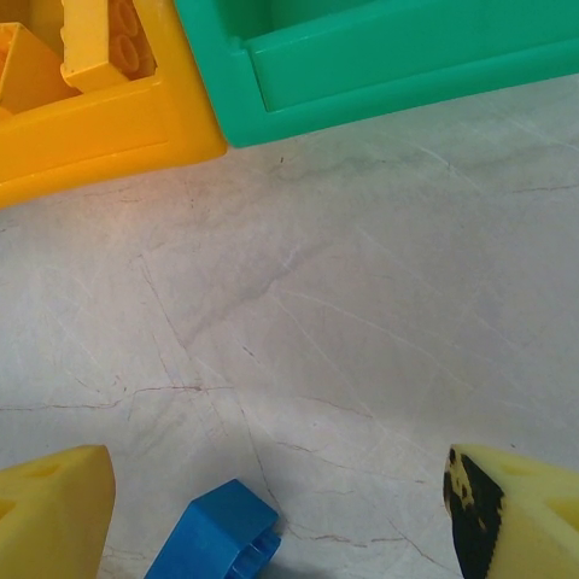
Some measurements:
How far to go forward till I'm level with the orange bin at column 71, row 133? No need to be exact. 9cm.
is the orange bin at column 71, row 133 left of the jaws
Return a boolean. True
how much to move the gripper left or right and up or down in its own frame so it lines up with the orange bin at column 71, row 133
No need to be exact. 7cm left, 5cm up.
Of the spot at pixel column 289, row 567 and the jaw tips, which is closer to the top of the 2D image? The jaw tips.
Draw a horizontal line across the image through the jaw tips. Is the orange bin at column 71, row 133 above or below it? Above.
